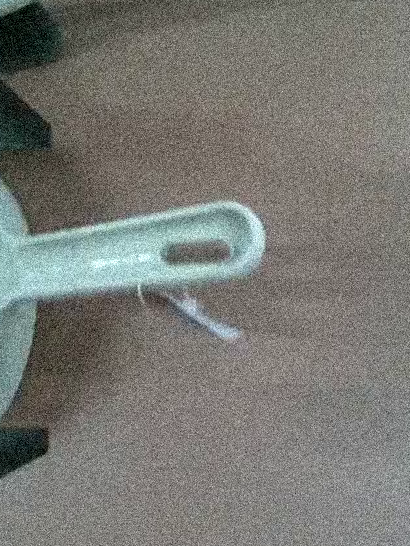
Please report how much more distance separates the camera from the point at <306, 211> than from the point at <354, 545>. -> 47 mm.
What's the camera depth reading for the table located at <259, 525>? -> 255 mm.
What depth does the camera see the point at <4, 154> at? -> 326 mm.
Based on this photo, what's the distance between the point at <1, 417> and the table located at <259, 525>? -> 157 mm.
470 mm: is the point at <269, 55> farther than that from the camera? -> No.
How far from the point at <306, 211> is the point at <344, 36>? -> 114 mm.
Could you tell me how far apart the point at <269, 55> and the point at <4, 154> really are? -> 177 mm.
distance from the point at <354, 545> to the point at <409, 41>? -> 290 mm.
